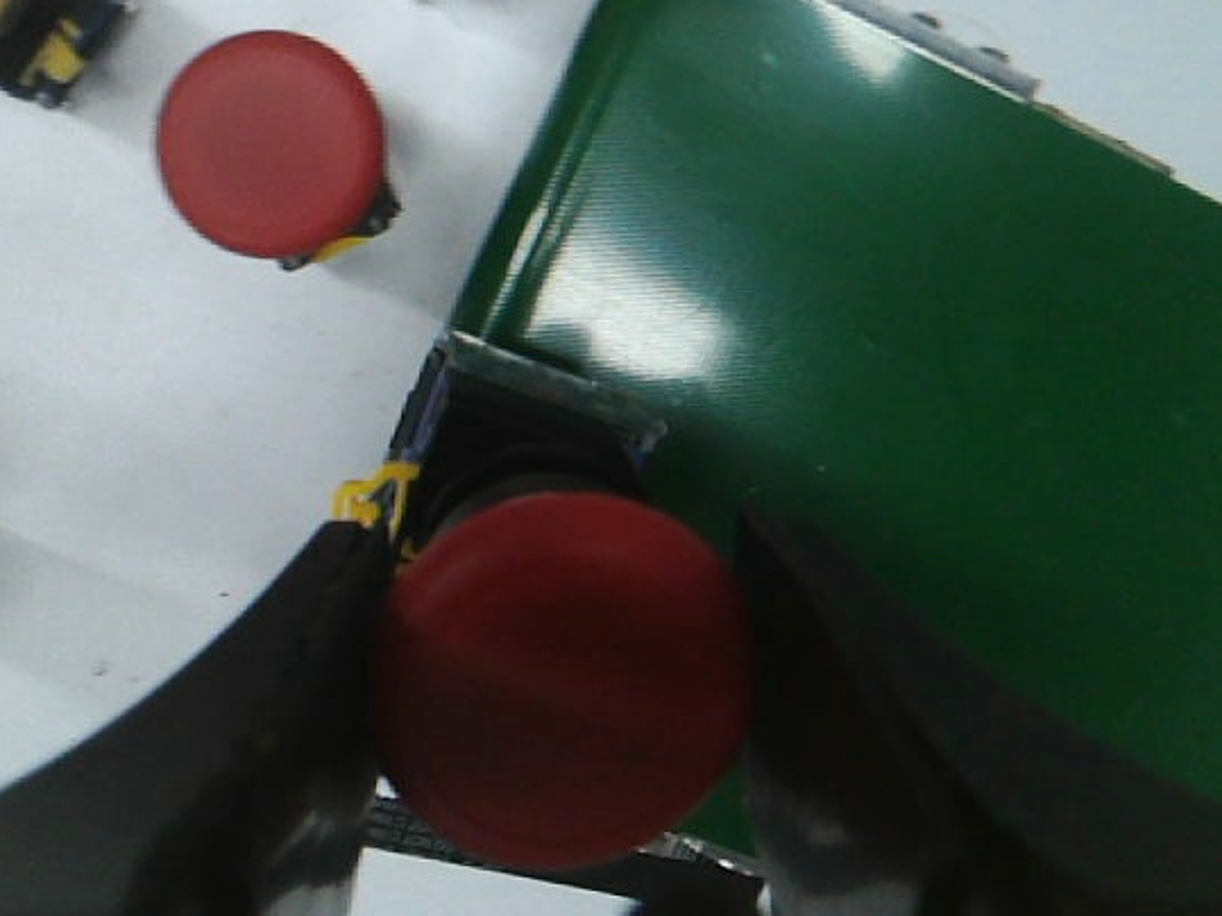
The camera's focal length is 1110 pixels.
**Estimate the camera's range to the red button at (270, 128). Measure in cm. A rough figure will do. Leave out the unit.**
19

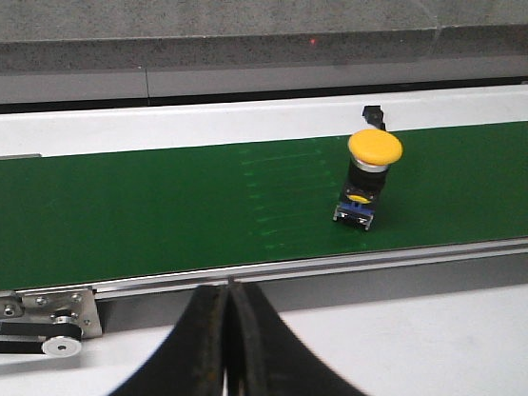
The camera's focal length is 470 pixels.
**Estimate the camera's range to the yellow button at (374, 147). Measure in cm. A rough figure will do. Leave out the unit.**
35

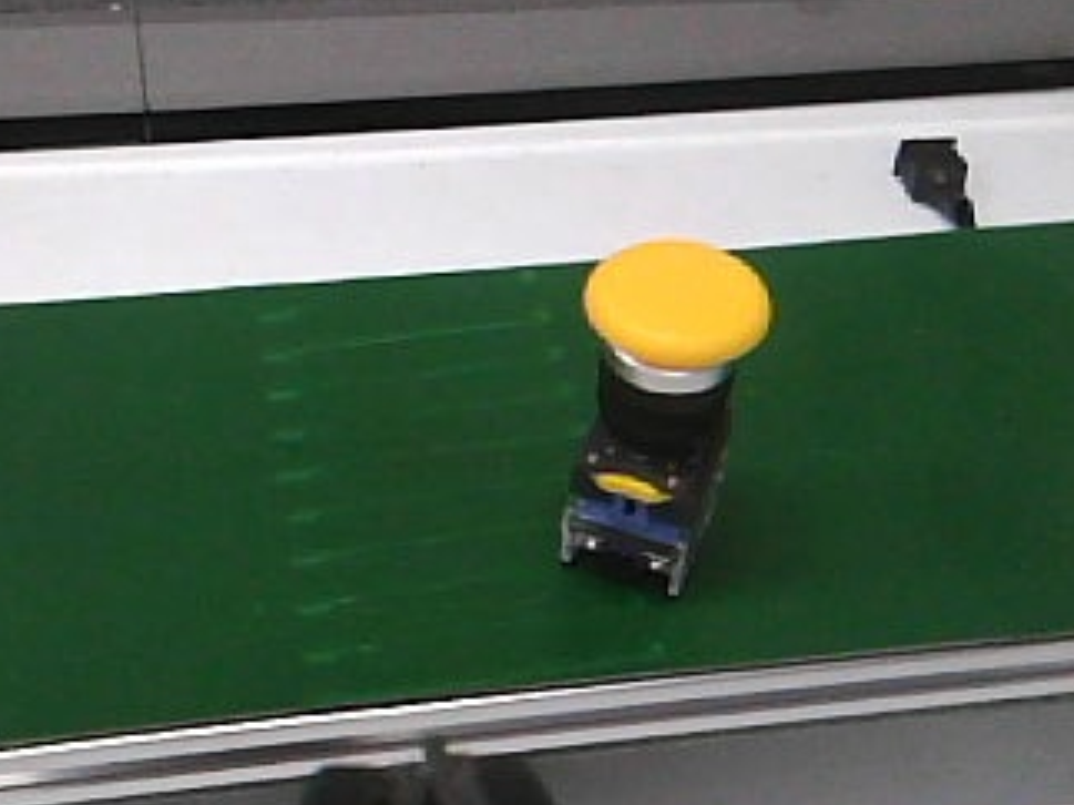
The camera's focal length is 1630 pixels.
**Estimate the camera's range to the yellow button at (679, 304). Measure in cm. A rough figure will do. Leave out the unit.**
33

